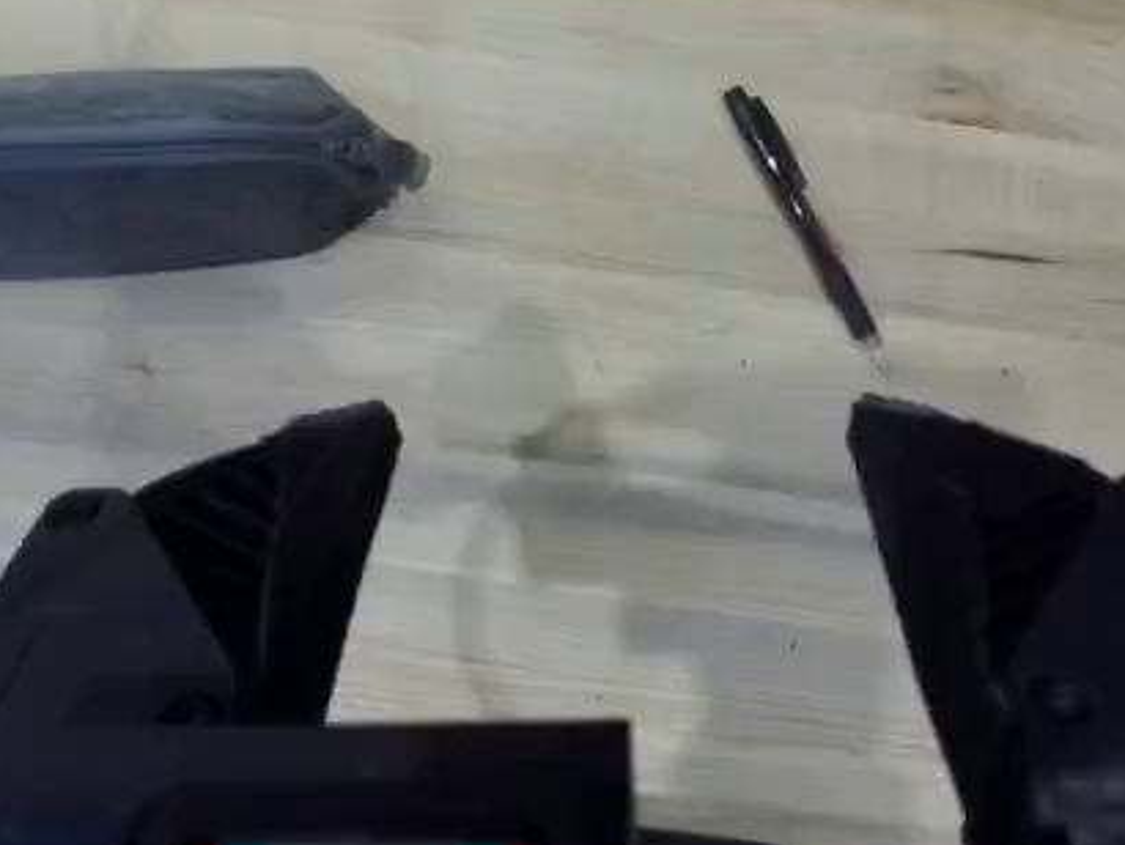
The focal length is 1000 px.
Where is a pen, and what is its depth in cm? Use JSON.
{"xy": [764, 141], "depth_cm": 45.2}
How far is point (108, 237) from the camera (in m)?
0.402
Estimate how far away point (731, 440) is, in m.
0.453
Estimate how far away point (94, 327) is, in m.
0.446
